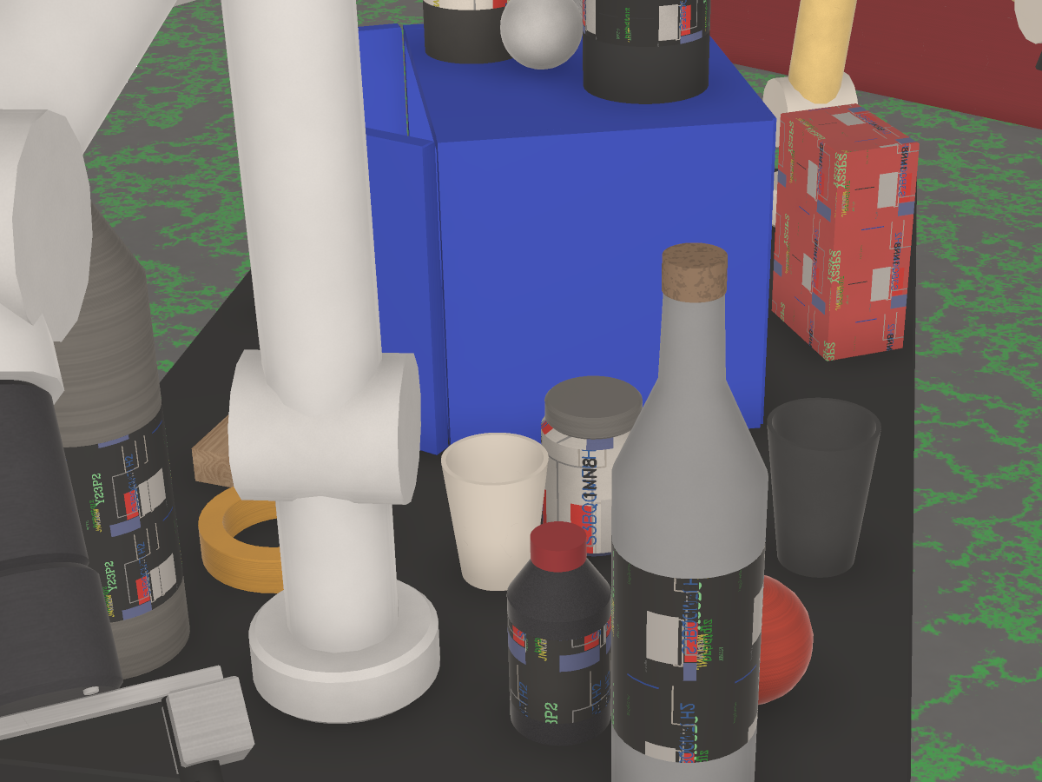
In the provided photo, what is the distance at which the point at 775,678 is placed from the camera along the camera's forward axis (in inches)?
39.51

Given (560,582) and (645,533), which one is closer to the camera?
(645,533)

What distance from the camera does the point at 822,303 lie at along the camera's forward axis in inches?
55.39

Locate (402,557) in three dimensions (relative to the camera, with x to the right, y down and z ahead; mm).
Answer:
(-76, 106, 1182)

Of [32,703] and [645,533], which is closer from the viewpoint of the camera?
[32,703]

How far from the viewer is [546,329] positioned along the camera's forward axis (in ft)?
4.156

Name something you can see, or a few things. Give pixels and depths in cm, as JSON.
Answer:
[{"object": "box", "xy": [843, 229], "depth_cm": 137.0}, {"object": "bottle", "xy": [688, 552], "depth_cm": 87.4}]

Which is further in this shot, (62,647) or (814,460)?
(814,460)

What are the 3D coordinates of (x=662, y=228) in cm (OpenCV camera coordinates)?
(9.6, -11.0, 124.4)

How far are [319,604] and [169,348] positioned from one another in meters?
2.245

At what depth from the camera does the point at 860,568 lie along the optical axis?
1159 millimetres

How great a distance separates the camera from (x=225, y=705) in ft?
2.022

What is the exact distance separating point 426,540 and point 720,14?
3544 millimetres

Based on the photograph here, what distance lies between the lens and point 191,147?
13.499 ft

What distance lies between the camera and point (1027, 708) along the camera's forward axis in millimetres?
2251

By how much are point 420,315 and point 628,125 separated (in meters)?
0.189

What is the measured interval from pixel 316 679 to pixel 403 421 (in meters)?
0.156

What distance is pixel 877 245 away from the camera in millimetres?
1385
